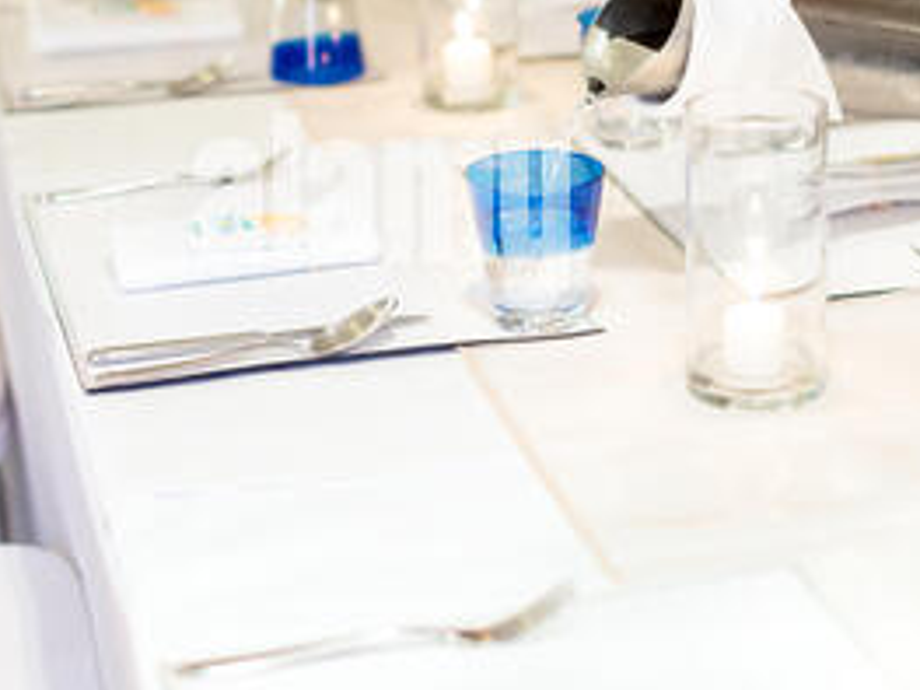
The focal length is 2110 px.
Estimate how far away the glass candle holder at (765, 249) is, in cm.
121.8
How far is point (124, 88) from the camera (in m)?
1.933
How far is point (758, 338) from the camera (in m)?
1.235
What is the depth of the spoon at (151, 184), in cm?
167.3
